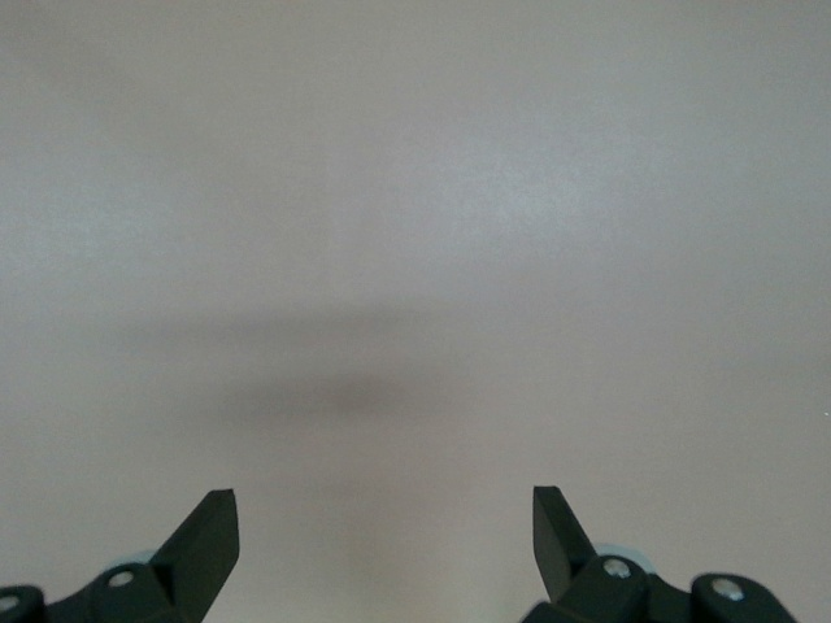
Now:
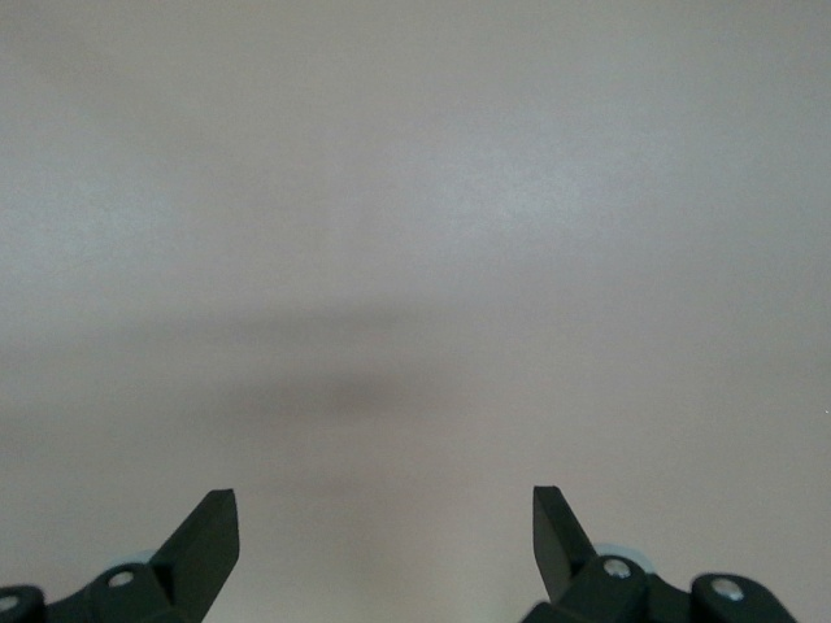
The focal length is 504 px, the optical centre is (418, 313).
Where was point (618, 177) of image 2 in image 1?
[618, 179]
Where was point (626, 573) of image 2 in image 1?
on the gripper
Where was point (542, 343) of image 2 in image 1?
[542, 345]
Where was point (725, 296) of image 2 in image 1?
[724, 298]
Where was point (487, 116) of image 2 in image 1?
[488, 118]
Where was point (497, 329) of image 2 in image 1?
[498, 331]
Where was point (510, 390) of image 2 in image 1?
[511, 391]
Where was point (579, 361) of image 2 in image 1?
[579, 363]
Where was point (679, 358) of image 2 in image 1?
[679, 361]
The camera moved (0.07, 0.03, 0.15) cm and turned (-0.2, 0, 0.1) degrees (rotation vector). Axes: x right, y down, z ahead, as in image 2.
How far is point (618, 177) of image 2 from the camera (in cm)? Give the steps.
In image 1: (618, 179)
Lens distortion: small
With the camera's turn undone = (618, 179) rotated by (0.2, 0, -0.1) degrees = (618, 177)
Shift in x = 618 − 618 = 0 px, too small to triangulate
Depth by eye ≈ 55.1 cm
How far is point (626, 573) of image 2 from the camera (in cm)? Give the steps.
In image 1: it moves with the camera, so can't triangulate
Depth by eye ≈ 10.1 cm
